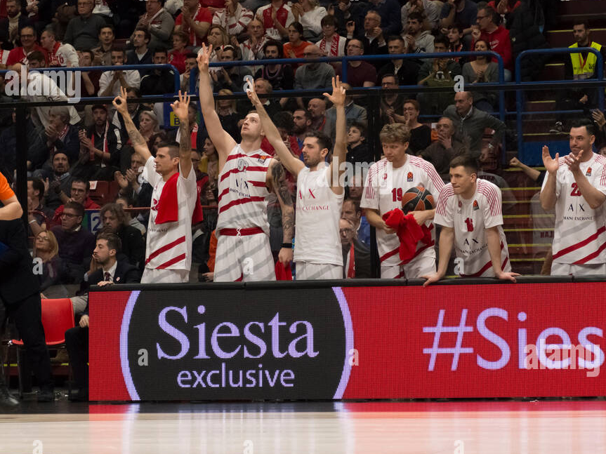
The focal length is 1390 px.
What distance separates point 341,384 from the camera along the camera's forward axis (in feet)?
39.9

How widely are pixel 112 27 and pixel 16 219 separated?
732 cm

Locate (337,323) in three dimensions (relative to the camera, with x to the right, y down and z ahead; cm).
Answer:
(30, 85, 1218)

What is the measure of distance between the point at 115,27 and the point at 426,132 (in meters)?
8.56

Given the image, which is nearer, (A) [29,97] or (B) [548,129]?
(B) [548,129]

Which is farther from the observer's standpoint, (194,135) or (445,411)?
(194,135)

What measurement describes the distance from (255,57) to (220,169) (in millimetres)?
5123

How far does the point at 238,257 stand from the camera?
12.6 m

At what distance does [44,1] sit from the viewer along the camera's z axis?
2017 cm

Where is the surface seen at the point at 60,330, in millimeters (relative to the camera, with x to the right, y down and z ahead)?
(-2319, 988, 13461)

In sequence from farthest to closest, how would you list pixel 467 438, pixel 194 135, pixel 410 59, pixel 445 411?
1. pixel 410 59
2. pixel 194 135
3. pixel 445 411
4. pixel 467 438

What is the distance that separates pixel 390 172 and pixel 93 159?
2858 millimetres

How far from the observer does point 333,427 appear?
9.70m

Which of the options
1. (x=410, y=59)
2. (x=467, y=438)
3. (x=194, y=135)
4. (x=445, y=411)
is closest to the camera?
(x=467, y=438)

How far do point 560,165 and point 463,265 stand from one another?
4.01 ft

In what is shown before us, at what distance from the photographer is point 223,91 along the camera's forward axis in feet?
53.3

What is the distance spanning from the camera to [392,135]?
12.1 m

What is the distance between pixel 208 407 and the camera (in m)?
12.0

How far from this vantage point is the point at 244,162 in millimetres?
12475

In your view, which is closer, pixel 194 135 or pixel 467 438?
pixel 467 438

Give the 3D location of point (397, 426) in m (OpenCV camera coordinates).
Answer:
(0.65, 1.39, 9.69)

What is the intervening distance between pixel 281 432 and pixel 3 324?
382 cm

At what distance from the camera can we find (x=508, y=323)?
465 inches
